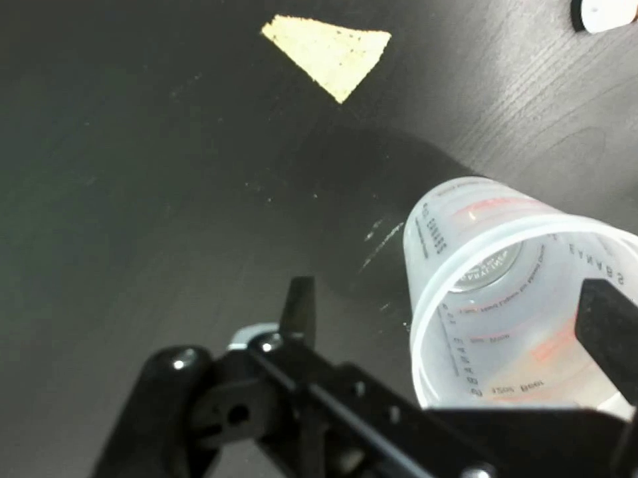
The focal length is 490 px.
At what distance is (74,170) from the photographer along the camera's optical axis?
25.3 cm

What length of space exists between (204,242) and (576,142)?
20.2cm

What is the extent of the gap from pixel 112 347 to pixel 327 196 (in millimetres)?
154

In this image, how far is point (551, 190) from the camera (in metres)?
0.252

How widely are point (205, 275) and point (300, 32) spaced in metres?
0.135

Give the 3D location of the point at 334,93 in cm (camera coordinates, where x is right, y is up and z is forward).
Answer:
(0.8, 7.0, 23.7)

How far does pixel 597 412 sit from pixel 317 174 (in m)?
0.182

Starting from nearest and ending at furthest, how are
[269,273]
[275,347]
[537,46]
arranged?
1. [275,347]
2. [537,46]
3. [269,273]

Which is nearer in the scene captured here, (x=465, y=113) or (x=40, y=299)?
(x=465, y=113)

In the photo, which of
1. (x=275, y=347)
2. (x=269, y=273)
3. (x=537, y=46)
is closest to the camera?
(x=275, y=347)

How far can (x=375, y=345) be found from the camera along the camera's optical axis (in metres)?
0.289

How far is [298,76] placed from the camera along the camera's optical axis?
234 mm

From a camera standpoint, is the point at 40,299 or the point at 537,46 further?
the point at 40,299

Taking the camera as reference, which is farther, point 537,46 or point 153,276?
point 153,276

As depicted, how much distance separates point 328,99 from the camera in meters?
0.238

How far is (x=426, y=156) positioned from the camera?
0.247 metres

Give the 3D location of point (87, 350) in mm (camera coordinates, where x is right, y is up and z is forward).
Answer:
(-133, -65, 292)

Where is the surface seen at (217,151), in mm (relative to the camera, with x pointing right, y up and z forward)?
(-50, 44, 248)

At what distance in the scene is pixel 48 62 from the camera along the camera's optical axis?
23.5 cm

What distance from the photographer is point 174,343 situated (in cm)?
29.0

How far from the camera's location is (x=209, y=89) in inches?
9.35

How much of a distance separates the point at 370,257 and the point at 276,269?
5.3cm

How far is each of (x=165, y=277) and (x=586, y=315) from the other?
21.0 cm
